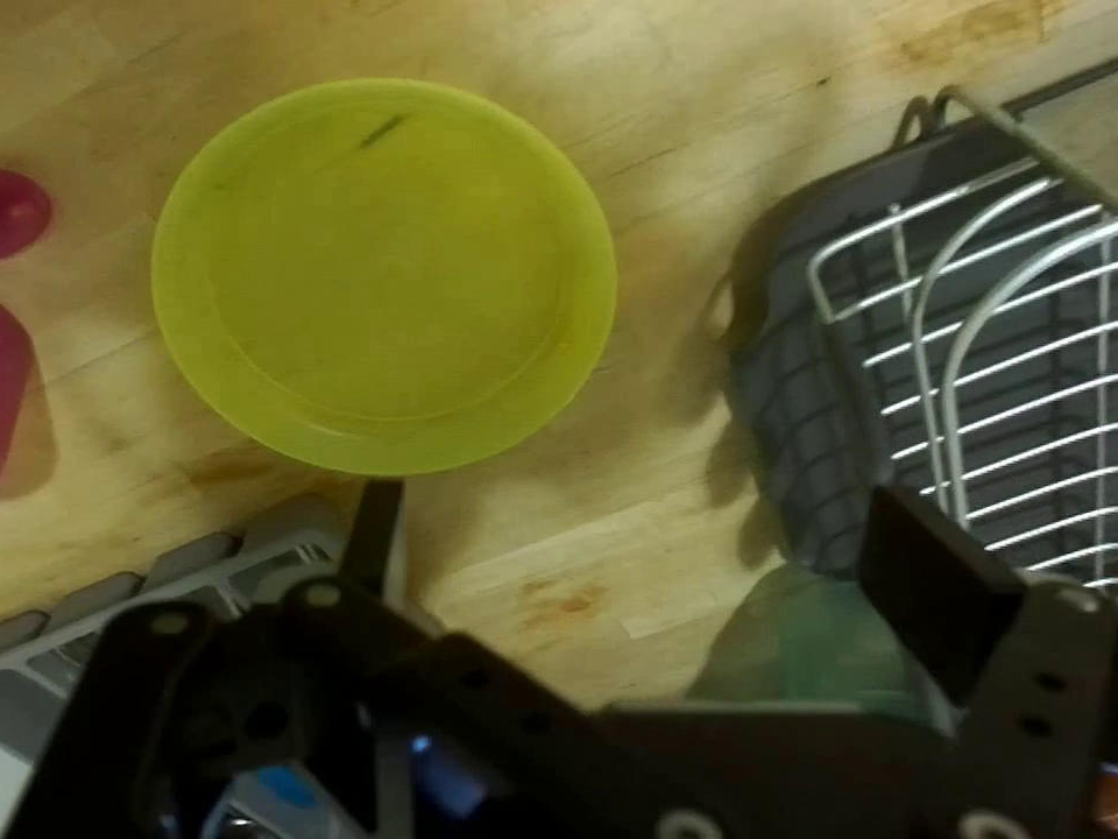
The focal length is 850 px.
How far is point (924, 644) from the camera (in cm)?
13.9
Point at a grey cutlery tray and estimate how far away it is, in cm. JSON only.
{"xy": [9, 699], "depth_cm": 47.2}
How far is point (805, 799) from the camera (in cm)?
8.3
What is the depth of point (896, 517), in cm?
14.8
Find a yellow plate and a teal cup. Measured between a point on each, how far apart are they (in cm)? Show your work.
Yellow plate: pixel (387, 274), depth ≈ 35.7 cm
Teal cup: pixel (835, 653), depth ≈ 42.2 cm
Difference across the image ≈ 27.8 cm
Depth difference = 42.2 − 35.7 = 6.5 cm
Distance = √(difference across the image² + depth difference²) = √(27.8² + 6.5²) = 28.5 cm
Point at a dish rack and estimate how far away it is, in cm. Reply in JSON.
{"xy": [1045, 397], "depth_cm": 36.5}
